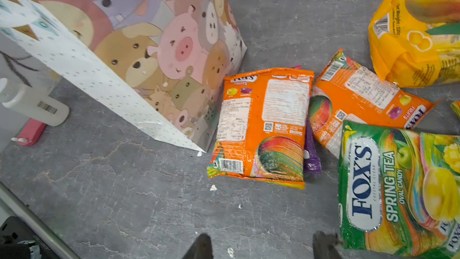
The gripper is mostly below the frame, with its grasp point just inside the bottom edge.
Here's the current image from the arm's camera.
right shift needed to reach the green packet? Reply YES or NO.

YES

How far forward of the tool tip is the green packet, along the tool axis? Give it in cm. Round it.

11 cm

